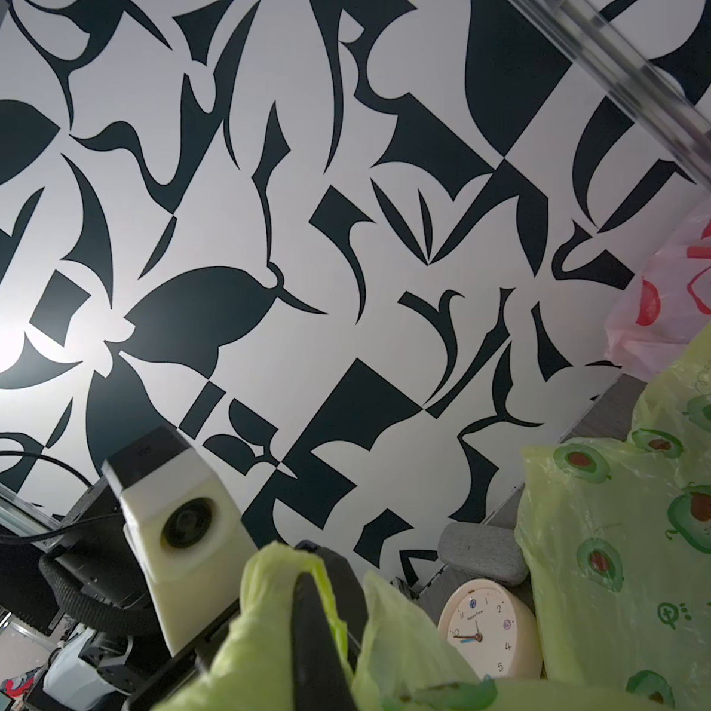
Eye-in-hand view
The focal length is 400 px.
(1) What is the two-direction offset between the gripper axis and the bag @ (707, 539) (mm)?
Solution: 354 millimeters to the right, 199 millimeters down
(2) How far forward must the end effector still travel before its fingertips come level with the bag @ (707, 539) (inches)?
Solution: about 7.5 inches
